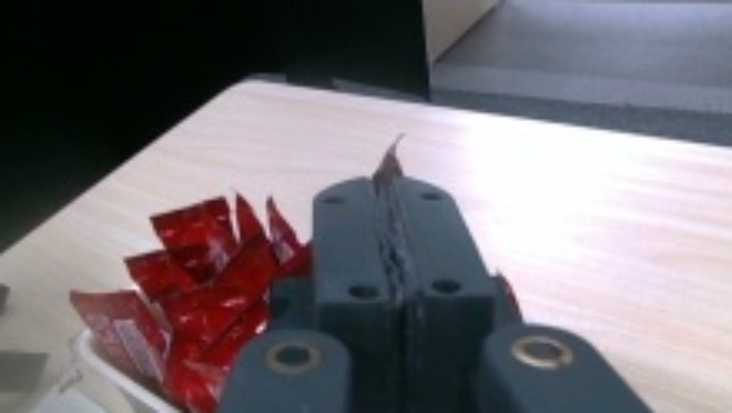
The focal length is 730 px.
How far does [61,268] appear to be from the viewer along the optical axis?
0.53 m

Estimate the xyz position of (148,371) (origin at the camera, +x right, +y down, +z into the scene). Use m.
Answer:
(-0.066, 0.050, 0.215)

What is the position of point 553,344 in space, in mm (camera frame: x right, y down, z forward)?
(19, 14, 74)

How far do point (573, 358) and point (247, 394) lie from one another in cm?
3.1

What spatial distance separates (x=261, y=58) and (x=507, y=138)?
58.36 inches

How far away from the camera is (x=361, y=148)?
56.9cm

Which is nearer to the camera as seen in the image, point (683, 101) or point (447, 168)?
point (447, 168)

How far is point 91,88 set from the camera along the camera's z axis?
1522 mm

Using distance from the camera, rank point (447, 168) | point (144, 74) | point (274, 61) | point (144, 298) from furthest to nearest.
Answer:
point (274, 61) > point (144, 74) > point (447, 168) > point (144, 298)

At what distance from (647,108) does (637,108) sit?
22 millimetres

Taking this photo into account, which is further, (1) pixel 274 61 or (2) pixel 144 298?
(1) pixel 274 61

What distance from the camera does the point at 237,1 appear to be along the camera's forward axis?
6.035ft

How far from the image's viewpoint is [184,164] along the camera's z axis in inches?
24.32

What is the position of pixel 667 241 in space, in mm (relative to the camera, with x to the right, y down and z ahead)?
(166, 19, 413)

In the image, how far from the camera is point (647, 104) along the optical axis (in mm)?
1752

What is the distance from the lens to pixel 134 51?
1603mm

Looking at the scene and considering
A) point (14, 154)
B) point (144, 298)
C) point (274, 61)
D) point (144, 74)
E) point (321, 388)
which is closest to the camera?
point (321, 388)

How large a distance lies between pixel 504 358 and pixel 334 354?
0.02 meters

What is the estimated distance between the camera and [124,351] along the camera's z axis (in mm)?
229

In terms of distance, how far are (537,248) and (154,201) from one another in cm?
31.0

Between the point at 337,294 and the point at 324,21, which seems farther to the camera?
the point at 324,21

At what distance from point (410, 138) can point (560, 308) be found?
0.705 ft

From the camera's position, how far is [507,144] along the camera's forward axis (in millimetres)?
527
